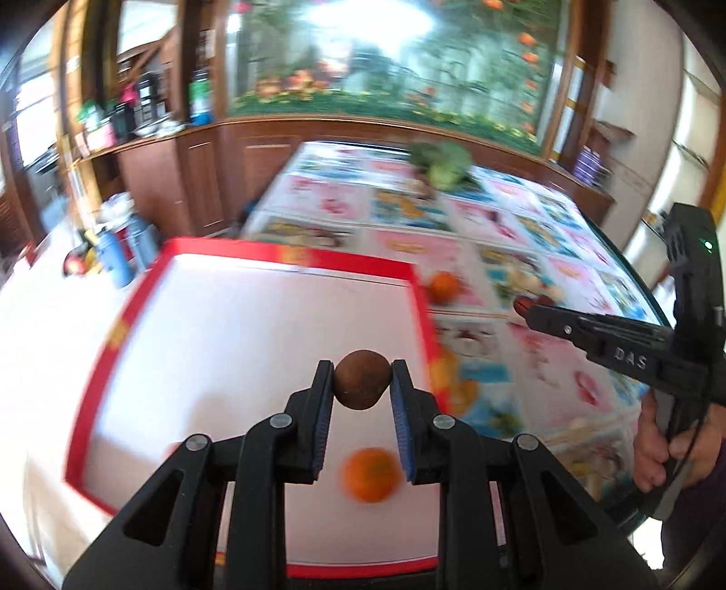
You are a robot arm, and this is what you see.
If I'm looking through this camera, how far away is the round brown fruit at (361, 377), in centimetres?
Looks like 10.6 cm.
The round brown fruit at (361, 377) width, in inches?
It measures about 0.9 in.
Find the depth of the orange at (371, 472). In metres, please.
0.132 m.
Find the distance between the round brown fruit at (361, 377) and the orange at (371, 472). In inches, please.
Best guess: 2.7 in.
